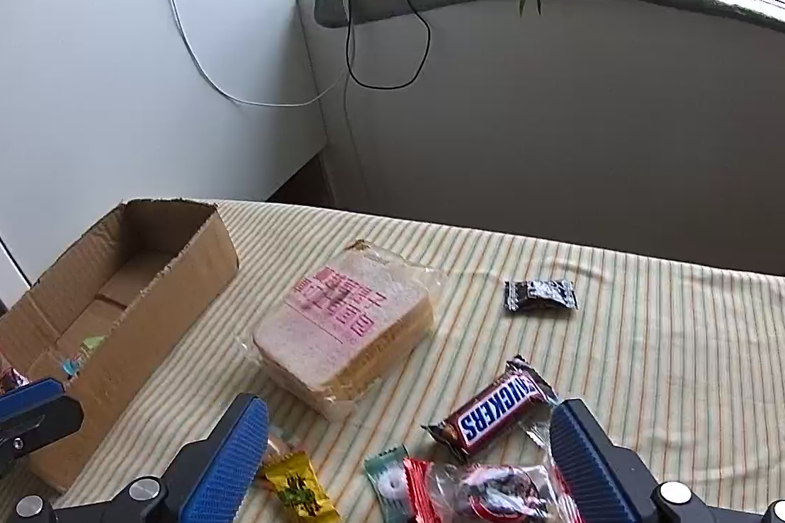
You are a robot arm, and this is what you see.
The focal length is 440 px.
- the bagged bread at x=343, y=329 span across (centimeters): 10.6
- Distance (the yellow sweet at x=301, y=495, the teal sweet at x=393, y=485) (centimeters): 4.9
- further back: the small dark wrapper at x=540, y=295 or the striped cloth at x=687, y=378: small dark wrapper
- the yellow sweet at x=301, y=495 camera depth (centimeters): 20.6
